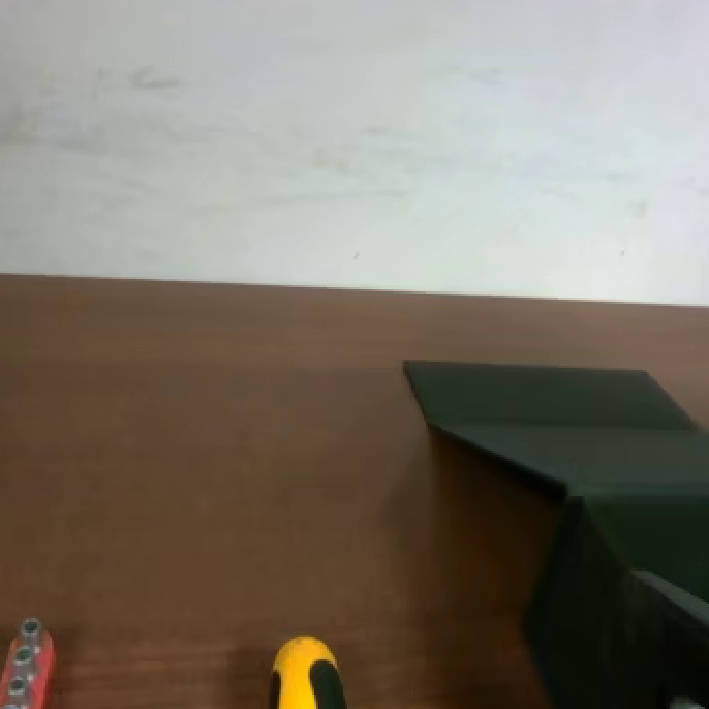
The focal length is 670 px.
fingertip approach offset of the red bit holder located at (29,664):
4.3 inches.
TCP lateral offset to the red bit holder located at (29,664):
4.0 inches left.
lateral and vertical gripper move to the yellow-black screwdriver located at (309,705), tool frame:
0.2 inches right, 5.3 inches down.
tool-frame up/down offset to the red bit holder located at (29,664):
5.5 inches down.
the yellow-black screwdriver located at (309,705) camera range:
9.2 inches.
